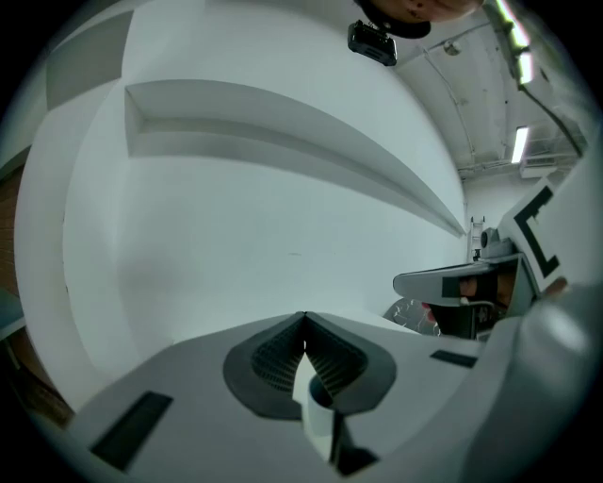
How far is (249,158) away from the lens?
0.399 meters

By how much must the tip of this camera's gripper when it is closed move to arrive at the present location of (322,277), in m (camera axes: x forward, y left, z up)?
(0.431, -0.073, -0.087)

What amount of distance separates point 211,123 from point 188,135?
0.083 metres

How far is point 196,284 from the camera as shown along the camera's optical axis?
0.348m

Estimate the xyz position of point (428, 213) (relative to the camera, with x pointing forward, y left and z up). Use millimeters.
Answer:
(1082, -1206, 270)

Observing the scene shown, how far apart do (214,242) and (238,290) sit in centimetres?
16.0

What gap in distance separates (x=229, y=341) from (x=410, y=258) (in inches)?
46.61

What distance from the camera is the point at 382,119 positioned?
48.5 cm

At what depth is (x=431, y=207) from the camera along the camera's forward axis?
1.092 metres

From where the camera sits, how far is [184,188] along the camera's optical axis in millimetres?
322

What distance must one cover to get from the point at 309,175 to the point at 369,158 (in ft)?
1.046

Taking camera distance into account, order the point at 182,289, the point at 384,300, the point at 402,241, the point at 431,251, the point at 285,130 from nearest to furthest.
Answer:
the point at 182,289 → the point at 285,130 → the point at 384,300 → the point at 402,241 → the point at 431,251

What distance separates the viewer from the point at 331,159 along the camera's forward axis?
1.775 feet

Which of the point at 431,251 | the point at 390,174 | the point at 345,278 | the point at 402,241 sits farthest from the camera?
the point at 431,251

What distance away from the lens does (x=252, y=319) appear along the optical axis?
1.389 feet

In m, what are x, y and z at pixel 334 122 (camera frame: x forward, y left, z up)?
(0.376, -0.104, 0.390)

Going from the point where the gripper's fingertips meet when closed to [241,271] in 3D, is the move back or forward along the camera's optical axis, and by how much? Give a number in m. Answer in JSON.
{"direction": "forward", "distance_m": 0.298}

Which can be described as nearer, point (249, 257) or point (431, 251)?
point (249, 257)

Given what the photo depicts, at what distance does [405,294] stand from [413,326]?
65.3cm

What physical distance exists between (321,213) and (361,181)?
0.295 meters

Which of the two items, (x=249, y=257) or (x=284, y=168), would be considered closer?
(x=249, y=257)

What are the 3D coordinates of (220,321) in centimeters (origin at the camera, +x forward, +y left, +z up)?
(37.8, 25.5, -25.0)

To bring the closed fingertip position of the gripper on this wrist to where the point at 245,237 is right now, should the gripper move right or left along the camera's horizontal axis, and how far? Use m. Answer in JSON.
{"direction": "left", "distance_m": 0.178}

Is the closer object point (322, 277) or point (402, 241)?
point (322, 277)

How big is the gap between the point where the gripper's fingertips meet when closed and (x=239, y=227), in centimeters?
36.3

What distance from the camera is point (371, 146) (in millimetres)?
475

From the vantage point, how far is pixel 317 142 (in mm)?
495
